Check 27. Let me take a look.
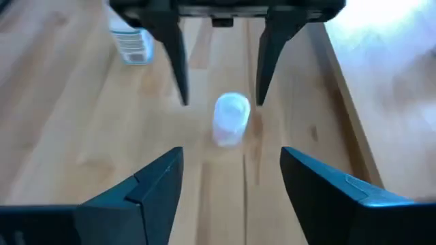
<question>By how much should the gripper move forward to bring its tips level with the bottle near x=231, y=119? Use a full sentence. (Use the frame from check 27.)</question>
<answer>The gripper's remaining advance to be level with the bottle near x=231, y=119 is 80 mm.</answer>
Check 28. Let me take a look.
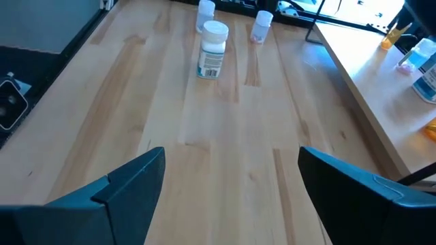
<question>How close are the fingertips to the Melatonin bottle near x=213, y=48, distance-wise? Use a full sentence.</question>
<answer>The separation between the fingertips and the Melatonin bottle near x=213, y=48 measures 267 mm.</answer>
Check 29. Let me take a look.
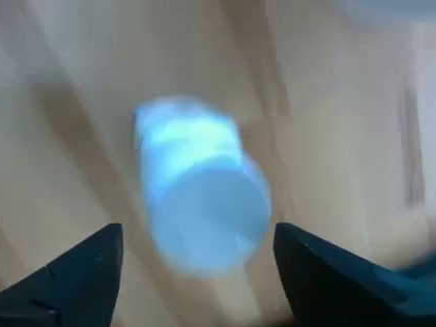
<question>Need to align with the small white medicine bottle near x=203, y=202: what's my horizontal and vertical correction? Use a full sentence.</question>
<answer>To center the small white medicine bottle near x=203, y=202 on the tool axis, the gripper moves 4 mm left and 20 mm up.</answer>
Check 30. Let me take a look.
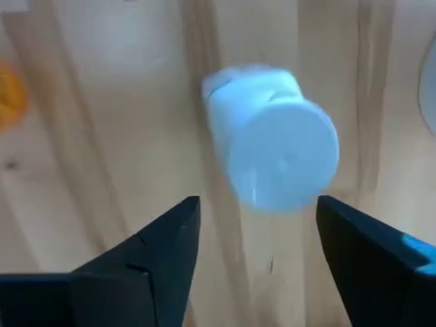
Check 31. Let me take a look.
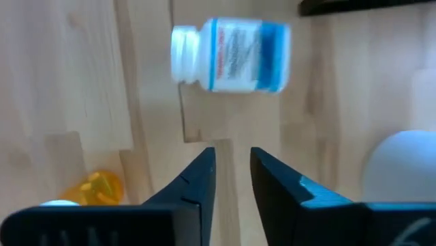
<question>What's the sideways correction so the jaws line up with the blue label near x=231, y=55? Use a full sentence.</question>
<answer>The horizontal offset in the image from the tool tip to the blue label near x=231, y=55 is 2 mm left.</answer>
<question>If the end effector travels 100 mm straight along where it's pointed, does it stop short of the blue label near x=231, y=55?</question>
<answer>No.</answer>
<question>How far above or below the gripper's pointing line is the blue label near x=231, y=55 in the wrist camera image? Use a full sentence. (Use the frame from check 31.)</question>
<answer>In the end effector frame, the vertical misalignment between the approach axis and the blue label near x=231, y=55 is 46 mm up.</answer>
